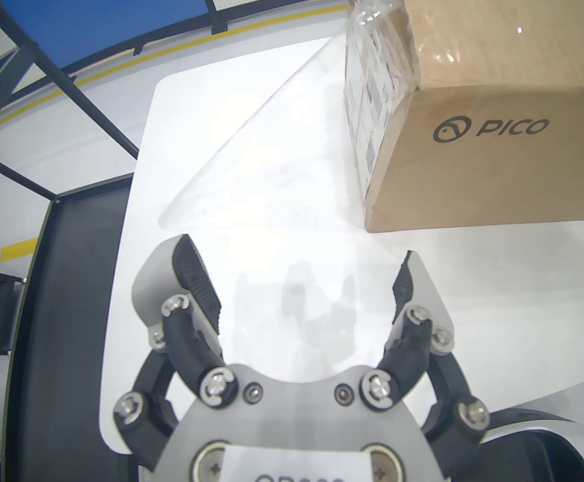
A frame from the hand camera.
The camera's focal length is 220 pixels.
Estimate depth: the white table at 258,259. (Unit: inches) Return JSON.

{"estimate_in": 9.9}

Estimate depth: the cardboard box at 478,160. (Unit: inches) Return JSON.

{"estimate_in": 5.4}

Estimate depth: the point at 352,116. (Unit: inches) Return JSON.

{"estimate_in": 10.2}

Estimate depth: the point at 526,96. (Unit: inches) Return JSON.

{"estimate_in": 3.6}

